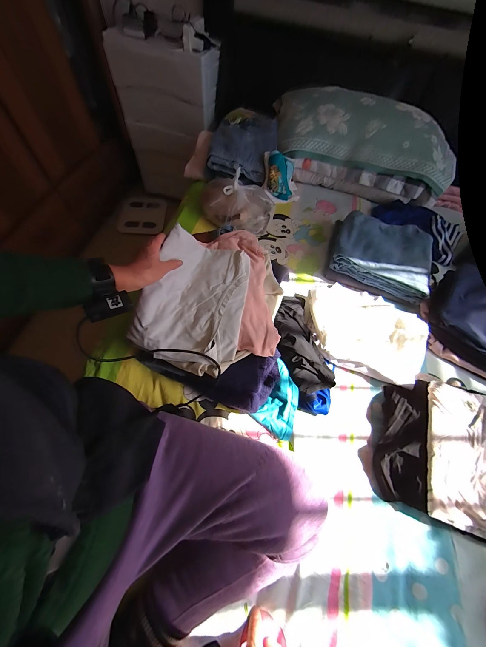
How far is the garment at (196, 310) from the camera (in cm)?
52.0
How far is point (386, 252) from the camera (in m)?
0.763
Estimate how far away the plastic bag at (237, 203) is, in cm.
82.5
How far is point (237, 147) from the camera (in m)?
0.887
